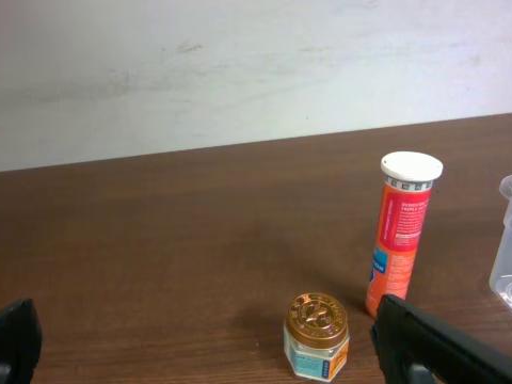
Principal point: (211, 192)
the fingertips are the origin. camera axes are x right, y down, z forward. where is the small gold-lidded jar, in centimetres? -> (6.8, 5.3, 12.3)
